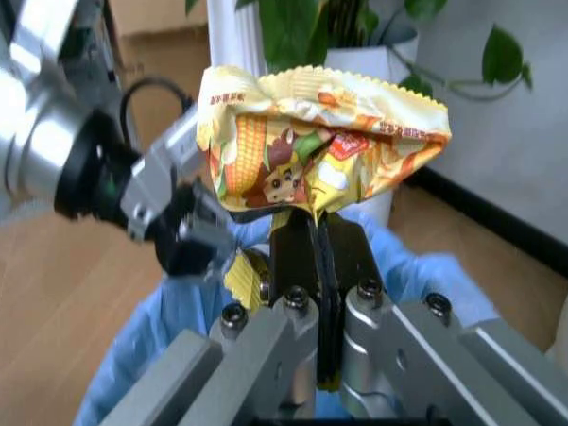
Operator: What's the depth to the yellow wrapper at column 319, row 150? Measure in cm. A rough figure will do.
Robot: I'd estimate 12 centimetres.
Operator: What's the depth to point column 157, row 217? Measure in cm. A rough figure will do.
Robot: I'd estimate 22 centimetres.
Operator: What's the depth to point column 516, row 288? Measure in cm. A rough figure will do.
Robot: I'd estimate 75 centimetres.
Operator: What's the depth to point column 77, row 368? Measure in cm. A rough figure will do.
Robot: I'd estimate 66 centimetres.
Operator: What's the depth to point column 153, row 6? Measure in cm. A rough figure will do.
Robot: I'd estimate 99 centimetres.
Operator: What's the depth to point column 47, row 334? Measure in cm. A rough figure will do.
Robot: I'd estimate 72 centimetres.
